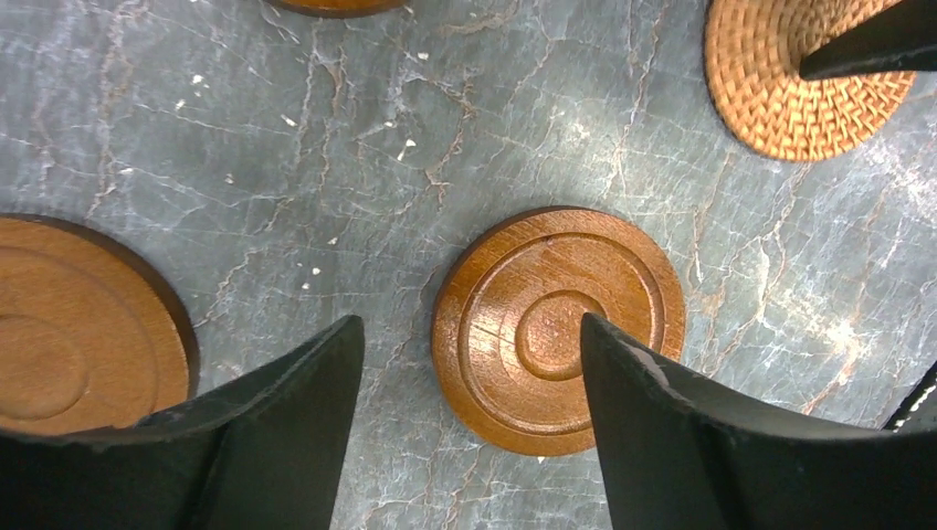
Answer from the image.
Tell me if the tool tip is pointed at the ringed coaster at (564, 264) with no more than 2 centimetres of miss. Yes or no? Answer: no
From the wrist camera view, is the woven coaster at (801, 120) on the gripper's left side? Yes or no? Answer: no
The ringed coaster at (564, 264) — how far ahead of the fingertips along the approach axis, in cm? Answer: I'd say 4.2 centimetres.
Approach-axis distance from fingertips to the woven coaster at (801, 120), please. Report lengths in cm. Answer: 9.2 centimetres or so.
